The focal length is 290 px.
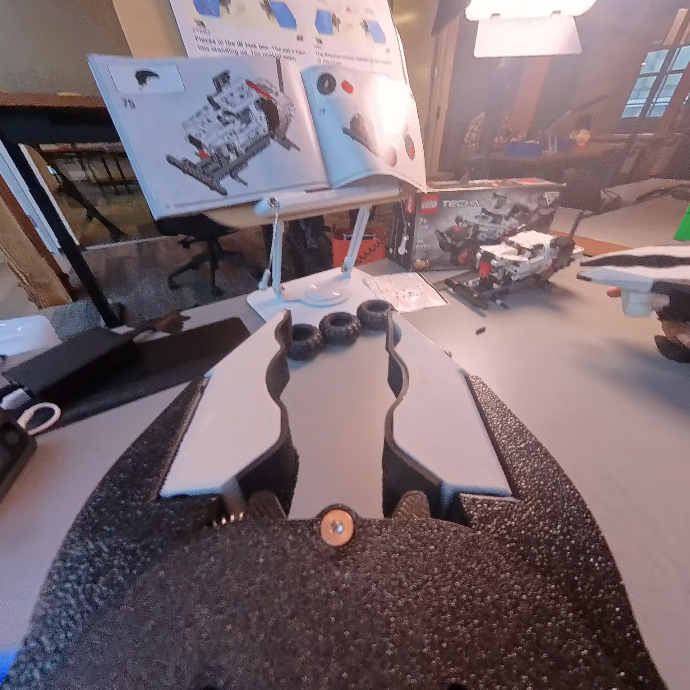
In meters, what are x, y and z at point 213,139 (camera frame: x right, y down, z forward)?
(-0.129, -0.202, 0.285)

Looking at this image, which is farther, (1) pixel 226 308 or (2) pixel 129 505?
(1) pixel 226 308

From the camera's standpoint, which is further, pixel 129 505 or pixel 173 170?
pixel 173 170

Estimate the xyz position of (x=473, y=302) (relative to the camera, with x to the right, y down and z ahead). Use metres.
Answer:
(0.200, -0.066, 0.450)

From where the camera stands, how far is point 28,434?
250 mm

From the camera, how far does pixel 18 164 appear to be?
1201 millimetres

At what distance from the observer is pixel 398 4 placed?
3422 millimetres

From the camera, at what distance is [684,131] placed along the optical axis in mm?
1792

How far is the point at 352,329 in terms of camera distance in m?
0.367

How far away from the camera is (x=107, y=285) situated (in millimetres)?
2203

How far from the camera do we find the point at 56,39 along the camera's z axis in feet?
7.358

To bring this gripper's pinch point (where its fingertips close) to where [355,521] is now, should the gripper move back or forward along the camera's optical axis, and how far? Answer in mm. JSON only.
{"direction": "back", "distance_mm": 99}

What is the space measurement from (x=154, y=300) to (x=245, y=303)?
192.4 centimetres

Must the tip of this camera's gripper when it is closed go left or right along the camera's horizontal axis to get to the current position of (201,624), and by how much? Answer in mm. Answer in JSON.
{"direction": "left", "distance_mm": 21}

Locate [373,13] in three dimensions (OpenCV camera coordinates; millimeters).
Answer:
(37, -425, 371)

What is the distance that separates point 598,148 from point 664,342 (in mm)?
1063

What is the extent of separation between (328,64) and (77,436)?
46.8 centimetres

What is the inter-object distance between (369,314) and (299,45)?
31.4cm

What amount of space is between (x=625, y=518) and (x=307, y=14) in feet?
1.855

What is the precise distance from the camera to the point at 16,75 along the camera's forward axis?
223.9 cm

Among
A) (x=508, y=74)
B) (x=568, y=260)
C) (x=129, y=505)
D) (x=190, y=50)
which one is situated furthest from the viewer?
(x=508, y=74)

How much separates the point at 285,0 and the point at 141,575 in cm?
49.1

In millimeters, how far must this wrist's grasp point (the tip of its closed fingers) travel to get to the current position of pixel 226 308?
368

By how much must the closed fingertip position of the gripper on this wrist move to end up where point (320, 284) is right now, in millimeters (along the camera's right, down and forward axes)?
(-44, -91, 352)

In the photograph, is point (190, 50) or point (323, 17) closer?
point (190, 50)

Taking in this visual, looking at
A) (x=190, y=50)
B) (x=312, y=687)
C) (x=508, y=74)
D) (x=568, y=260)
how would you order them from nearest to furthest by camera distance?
(x=312, y=687) → (x=190, y=50) → (x=568, y=260) → (x=508, y=74)

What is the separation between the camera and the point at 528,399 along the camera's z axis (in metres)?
0.299
